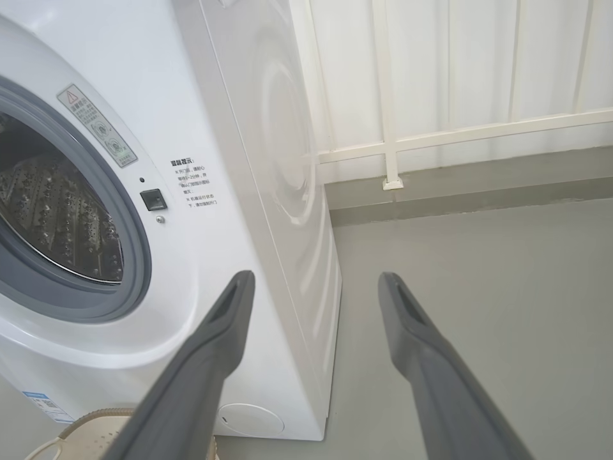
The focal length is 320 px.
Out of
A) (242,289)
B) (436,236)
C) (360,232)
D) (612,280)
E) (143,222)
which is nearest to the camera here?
(242,289)

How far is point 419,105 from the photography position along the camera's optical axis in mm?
1120

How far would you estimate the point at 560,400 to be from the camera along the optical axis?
492 mm

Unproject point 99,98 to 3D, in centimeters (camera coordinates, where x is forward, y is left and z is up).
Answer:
(28.8, 18.7, 11.8)

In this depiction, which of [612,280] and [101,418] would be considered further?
[612,280]

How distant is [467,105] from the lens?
1091 mm

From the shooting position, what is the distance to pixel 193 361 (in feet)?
0.233

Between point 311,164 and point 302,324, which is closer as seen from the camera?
point 302,324

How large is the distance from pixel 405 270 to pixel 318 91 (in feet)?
2.303

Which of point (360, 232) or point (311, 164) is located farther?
point (360, 232)

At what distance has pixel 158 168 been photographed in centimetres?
29.1

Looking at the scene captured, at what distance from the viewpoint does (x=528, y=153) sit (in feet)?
4.044

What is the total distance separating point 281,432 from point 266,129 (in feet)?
1.562

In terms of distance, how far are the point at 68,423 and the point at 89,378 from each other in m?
0.262

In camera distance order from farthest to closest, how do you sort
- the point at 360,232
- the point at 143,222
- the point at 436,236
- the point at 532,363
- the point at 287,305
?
1. the point at 360,232
2. the point at 436,236
3. the point at 532,363
4. the point at 287,305
5. the point at 143,222

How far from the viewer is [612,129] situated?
1.136 m

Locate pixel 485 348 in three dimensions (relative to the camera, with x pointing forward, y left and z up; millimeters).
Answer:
(614, -365, -241)

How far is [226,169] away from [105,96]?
0.374 feet

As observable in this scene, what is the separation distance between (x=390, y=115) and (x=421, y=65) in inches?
7.06

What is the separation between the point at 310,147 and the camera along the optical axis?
0.652 metres

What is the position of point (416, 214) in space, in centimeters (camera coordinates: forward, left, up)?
(113.8, -39.4, 5.4)

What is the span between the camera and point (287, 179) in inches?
18.08

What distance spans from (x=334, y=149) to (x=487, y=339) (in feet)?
2.780
